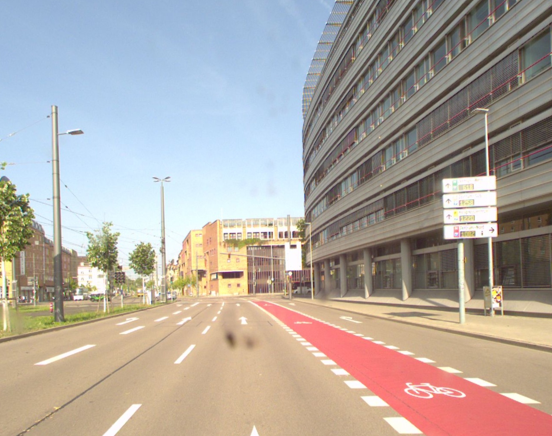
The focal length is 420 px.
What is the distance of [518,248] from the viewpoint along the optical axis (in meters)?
19.4

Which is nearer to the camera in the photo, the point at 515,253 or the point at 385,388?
the point at 385,388

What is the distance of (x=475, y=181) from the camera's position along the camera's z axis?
1622 centimetres

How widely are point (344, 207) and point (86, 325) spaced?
2465 centimetres

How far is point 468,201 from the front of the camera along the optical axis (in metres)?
16.5

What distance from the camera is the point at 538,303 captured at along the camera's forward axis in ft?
56.5

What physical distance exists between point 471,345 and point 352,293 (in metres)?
26.7

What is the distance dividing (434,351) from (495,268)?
43.0 feet

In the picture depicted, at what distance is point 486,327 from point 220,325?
975 cm

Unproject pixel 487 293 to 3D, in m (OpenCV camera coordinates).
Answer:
(8.99, 3.29, 18.47)

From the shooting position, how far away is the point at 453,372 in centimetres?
725

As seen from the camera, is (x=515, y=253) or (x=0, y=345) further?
(x=515, y=253)

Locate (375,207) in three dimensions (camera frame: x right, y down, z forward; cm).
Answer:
(691, -54, 3101)

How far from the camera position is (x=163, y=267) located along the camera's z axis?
153 feet

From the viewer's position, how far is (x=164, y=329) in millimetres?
15609

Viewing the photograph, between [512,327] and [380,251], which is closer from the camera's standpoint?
[512,327]

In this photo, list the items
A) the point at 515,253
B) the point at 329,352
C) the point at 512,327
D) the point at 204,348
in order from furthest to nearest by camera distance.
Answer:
the point at 515,253
the point at 512,327
the point at 204,348
the point at 329,352

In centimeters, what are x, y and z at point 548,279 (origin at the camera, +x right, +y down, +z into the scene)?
(1080, 254, 1749)

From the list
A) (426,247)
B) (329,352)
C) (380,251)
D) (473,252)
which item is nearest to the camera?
(329,352)

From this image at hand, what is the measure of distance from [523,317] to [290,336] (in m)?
9.88

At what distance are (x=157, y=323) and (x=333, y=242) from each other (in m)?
24.0

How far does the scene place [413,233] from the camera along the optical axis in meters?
25.6

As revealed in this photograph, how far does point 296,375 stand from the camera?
23.0 ft
